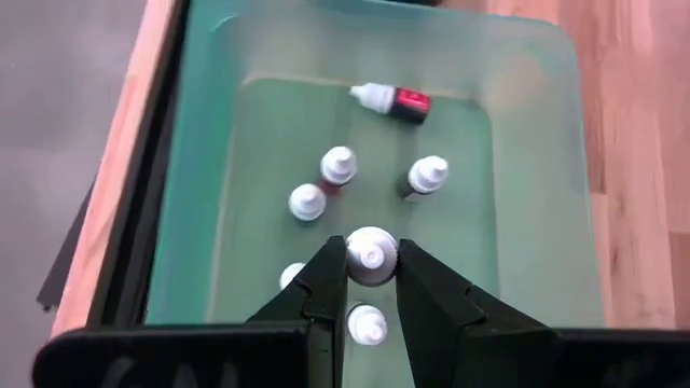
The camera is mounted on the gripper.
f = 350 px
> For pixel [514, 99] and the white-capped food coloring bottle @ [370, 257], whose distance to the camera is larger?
Pixel [514, 99].
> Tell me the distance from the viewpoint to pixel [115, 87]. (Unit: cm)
101.5 centimeters.
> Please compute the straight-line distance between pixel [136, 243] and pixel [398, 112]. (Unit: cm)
16.3 centimeters.
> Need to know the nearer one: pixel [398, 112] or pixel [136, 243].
Pixel [136, 243].
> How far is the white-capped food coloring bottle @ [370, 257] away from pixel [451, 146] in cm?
15.3 centimeters.
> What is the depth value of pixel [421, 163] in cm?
18.1 centimeters.
